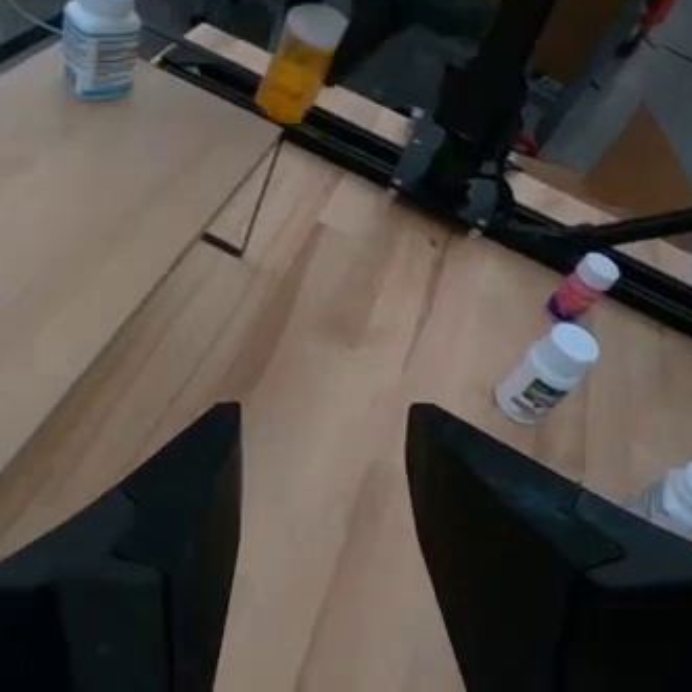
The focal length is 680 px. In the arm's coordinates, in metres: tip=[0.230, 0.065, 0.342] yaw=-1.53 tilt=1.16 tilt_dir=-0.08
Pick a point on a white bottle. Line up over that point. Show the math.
White bottle: at (101, 32)
Going straight down, the gripper lands: below the picture
Gap right in the picture ≈ -0.100 m
Gap up in the picture ≈ 0.416 m
Picture right, in the arm's axes = (cos(yaw), sin(yaw)) = (cos(-1.53), sin(-1.53)) = (0.041, -0.999)
Picture up, in the arm's axes = (-sin(yaw), cos(yaw)) = (0.999, 0.041)
Move = gap right × picture right + gap up × picture up = -0.100 × (0.041, -0.999) + 0.416 × (0.999, 0.041) = (0.411, 0.117) m
Goal = tip + move = (0.230, 0.065) + (0.411, 0.117) = (0.641, 0.182) m
Distance to move = √(0.411² + 0.117²) = 0.427 m
Lined up before moving (within 0.02 m)? 0.427 ≥ 0.02, so no
